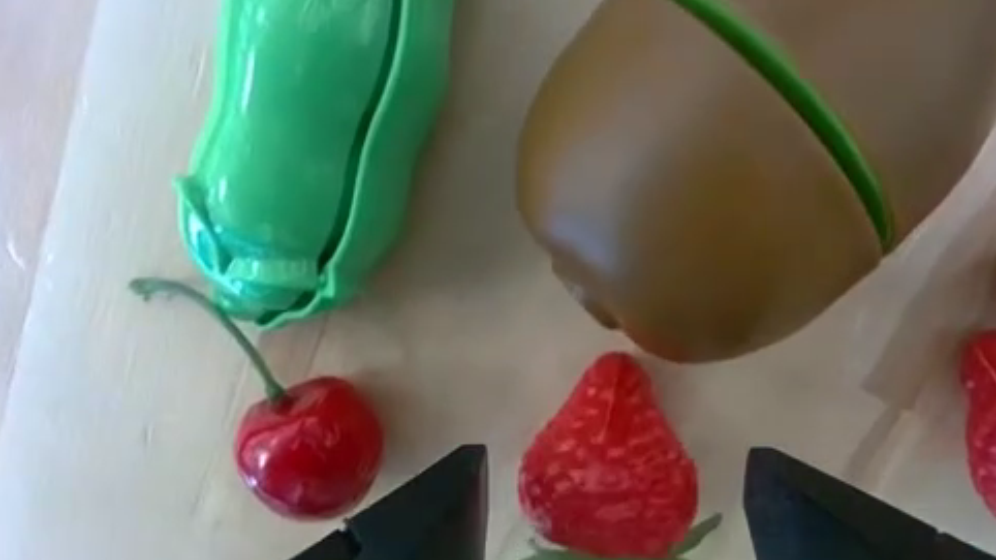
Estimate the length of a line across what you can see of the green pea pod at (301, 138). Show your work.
Real span ≈ 3.0 cm
Endpoints: (208, 115), (416, 168)
Span in pixels = √((416 - 208)² + (168 - 115)²) = 215 px
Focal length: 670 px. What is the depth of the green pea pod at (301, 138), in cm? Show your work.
Distance from the camera = focal length × real span / span in pixels = 670 × 3.0 / 215 = 9.3 cm
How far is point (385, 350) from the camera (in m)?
0.129
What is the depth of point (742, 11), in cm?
7.6
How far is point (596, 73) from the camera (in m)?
0.083
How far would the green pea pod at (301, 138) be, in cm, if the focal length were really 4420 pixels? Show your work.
Distance from the camera = focal length × real span / span in pixels = 4420 × 3.0 / 215 = 61.7 cm
